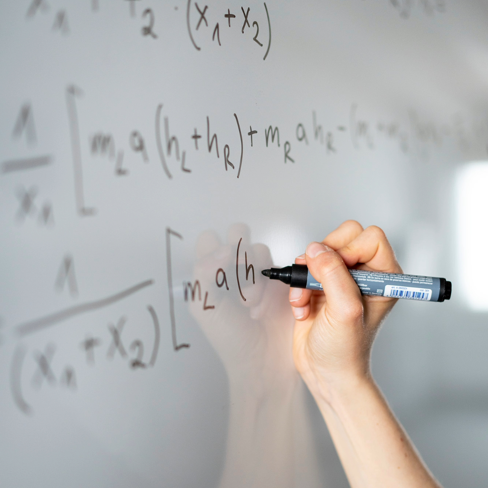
For a two-finger grasp, how wide is the black marker?

My estimate is 1.4 centimeters.

wondering how long the black marker is

Probably 12.0 centimeters.

